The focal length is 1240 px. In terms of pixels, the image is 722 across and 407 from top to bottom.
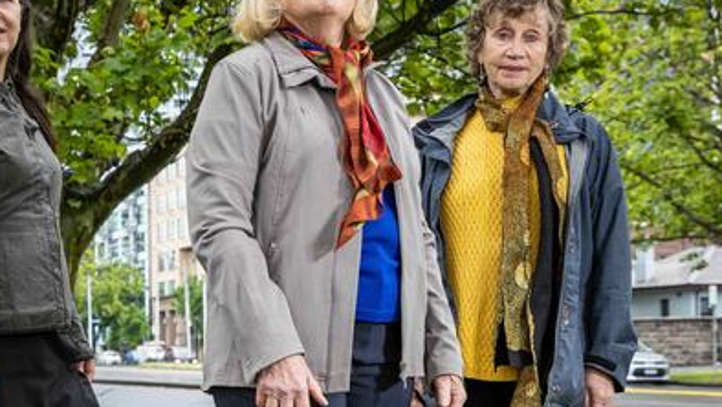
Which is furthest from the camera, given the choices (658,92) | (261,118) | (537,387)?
(658,92)

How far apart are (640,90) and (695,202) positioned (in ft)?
14.3

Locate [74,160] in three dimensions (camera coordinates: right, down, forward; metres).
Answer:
(-2.26, -0.34, 9.64)

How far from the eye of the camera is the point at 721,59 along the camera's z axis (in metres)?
27.5

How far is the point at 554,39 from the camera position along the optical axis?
12.7 ft

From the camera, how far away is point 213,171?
2623 millimetres

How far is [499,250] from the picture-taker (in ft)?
12.1

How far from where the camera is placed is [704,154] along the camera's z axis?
30.0m

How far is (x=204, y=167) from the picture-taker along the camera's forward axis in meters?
2.65

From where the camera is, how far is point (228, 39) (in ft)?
31.6

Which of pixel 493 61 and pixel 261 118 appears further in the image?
pixel 493 61

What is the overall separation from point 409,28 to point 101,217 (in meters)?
3.35

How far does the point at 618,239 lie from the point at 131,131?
28.3ft

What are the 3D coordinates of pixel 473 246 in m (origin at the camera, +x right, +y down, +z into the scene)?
(0.33, 0.13, 3.72)

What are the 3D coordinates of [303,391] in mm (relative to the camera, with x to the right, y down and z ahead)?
(-116, 376, 2484)

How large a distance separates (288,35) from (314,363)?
0.78 metres

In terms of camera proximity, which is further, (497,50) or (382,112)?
(497,50)

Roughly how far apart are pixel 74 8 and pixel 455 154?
23.4 ft

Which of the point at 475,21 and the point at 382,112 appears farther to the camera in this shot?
the point at 475,21

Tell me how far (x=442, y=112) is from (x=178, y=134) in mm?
6916

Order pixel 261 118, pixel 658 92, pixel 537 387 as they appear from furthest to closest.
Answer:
pixel 658 92, pixel 537 387, pixel 261 118

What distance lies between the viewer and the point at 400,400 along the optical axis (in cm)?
279

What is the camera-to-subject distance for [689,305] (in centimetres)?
5330
